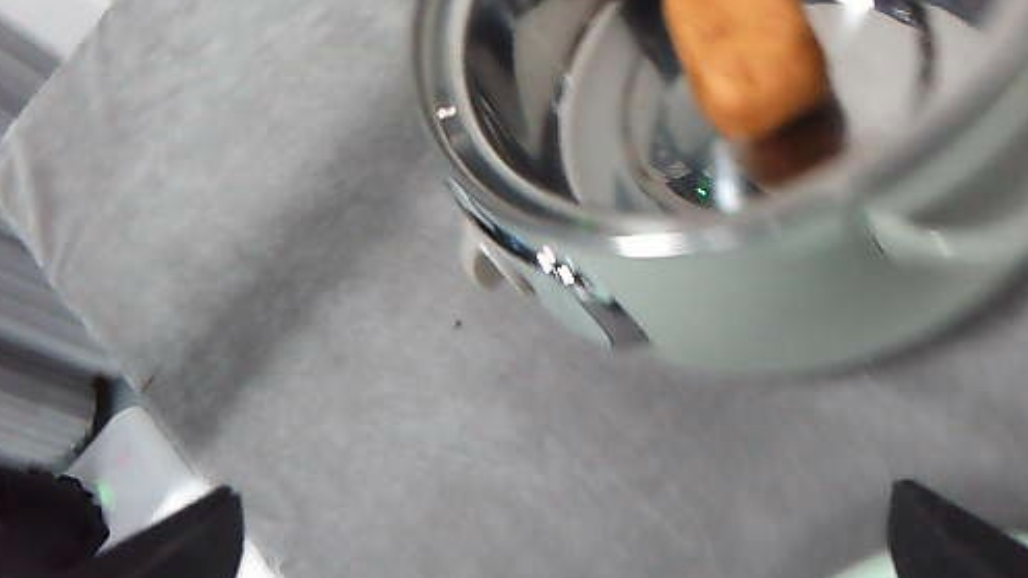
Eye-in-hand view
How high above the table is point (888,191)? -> 128 mm.
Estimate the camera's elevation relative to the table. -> 369 mm.
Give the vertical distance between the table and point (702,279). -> 118 mm.
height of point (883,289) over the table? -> 85 mm.
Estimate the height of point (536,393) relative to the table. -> 0 mm.
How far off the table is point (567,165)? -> 65 mm.
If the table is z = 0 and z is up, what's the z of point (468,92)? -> 119 mm.
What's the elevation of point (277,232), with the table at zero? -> 0 mm.
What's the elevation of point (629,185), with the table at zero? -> 45 mm.
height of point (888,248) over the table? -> 111 mm.
